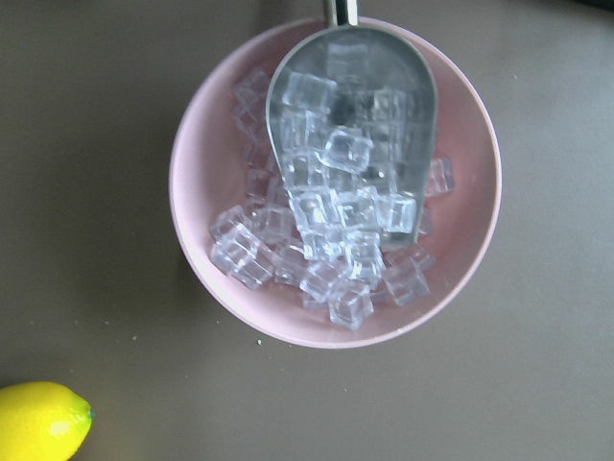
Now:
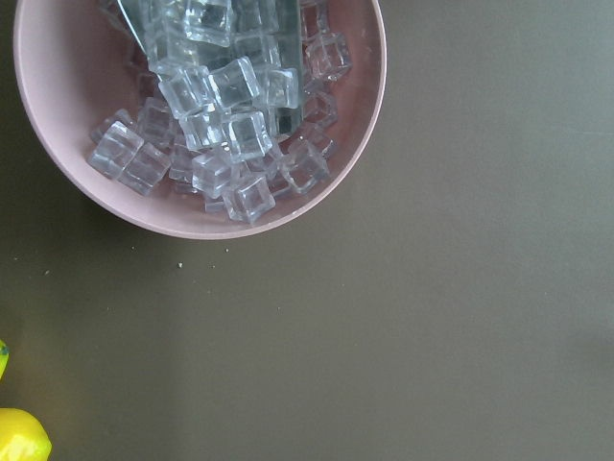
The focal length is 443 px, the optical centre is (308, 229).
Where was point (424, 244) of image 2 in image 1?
[486, 342]
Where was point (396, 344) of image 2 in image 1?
[450, 434]
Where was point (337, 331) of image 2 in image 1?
[396, 417]
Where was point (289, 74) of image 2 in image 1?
[409, 204]
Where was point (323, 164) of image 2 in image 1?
[424, 281]
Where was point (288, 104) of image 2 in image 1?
[403, 228]
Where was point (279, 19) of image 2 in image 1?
[404, 152]
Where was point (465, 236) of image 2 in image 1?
[525, 339]
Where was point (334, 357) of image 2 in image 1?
[391, 441]
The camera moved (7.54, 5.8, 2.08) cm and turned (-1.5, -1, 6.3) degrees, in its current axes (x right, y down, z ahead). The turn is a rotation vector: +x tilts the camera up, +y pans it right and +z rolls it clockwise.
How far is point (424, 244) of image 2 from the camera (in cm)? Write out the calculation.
Same point in image 1: (486, 342)
Lens distortion: small
Corrected for the turn = (486, 342) rotated by (1.5, 1, -6.3) degrees = (505, 310)
Parallax in x = 505 - 424 = 81 px
Pixels from centre = 505 - 308 = 197 px
Depth = (focal length * move right - pixels from centre * move ahead) / parallax = (443 * 7.54 - 197 * 2.08) / 81 = (3340.22 - 409.76) / 81 = 2930.46 / 81 = 36.2 cm
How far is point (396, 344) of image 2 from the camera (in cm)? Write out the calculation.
Same point in image 1: (450, 434)
Lens distortion: small
Corrected for the turn = (450, 434) rotated by (1.5, 1, -6.3) degrees = (478, 404)
Parallax in x = 478 - 396 = 82 px
Pixels from centre = 478 - 308 = 170 px
Depth = (focal length * move right - pixels from centre * move ahead) / parallax = (443 * 7.54 - 170 * 2.08) / 82 = (3340.22 - 353.6) / 82 = 2986.62 / 82 = 36.4 cm
